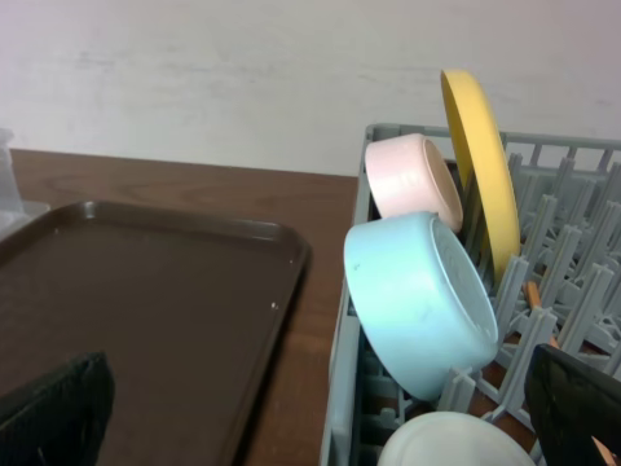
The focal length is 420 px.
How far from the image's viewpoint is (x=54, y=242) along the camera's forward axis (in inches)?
17.24

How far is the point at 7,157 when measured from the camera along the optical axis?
42.7 centimetres

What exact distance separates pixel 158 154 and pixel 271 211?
0.245 metres

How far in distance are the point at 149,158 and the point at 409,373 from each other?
558mm

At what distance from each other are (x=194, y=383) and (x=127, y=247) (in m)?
0.199

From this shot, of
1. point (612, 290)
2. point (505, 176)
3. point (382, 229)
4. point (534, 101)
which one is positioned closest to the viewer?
point (382, 229)

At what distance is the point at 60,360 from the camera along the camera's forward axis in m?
0.306

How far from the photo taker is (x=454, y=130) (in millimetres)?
382

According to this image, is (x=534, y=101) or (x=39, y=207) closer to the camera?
(x=39, y=207)

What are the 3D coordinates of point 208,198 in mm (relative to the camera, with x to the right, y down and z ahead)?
(-131, -44, 542)

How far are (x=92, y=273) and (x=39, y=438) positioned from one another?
360 mm

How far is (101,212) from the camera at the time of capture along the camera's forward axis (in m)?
0.490

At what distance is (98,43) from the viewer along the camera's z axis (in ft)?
1.880

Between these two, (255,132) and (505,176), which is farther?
(255,132)

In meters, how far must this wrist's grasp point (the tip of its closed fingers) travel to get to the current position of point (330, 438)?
0.078

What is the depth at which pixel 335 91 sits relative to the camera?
0.558 meters

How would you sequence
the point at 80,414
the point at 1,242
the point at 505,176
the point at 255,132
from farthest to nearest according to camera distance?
1. the point at 255,132
2. the point at 1,242
3. the point at 505,176
4. the point at 80,414

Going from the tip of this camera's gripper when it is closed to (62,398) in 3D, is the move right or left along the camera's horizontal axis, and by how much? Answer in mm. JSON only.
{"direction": "left", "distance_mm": 46}

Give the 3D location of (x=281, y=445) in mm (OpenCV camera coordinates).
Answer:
(-18, 131, 258)

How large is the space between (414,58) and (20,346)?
1.671 ft

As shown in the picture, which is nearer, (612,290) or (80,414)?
(80,414)

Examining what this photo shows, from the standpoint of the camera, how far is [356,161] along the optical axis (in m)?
0.604

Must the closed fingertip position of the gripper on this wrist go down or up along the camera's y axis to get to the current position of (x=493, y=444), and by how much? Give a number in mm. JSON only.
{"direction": "down", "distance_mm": 43}

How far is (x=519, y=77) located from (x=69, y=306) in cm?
55.6

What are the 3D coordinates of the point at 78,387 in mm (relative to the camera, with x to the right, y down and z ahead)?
(-46, 31, 83)

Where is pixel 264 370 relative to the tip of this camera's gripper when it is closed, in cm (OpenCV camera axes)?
(-3.2, 6.4, 20.5)

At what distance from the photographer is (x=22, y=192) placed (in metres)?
0.543
